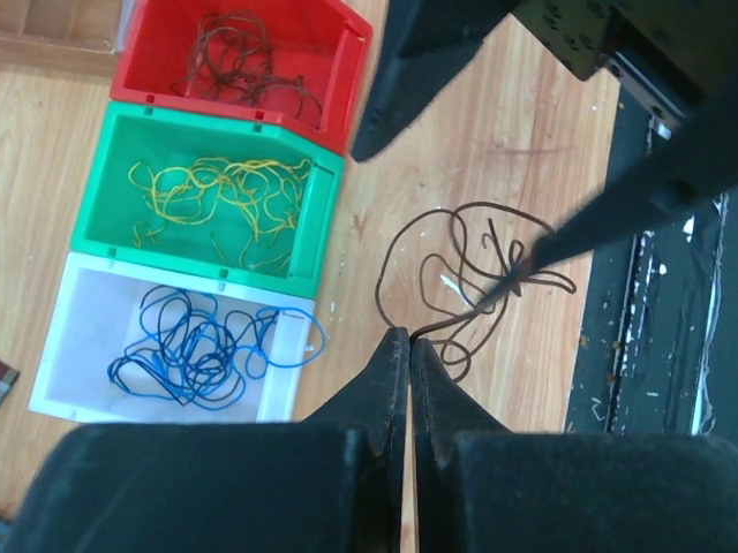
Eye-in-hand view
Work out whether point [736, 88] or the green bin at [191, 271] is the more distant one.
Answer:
The green bin at [191, 271]
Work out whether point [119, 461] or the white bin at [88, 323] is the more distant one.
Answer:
The white bin at [88, 323]
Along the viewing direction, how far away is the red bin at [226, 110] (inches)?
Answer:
15.2 inches
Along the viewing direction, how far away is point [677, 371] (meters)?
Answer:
0.388 meters
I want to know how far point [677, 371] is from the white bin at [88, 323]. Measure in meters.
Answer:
0.476 meters
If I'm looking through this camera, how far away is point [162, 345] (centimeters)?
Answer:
42.8 centimeters
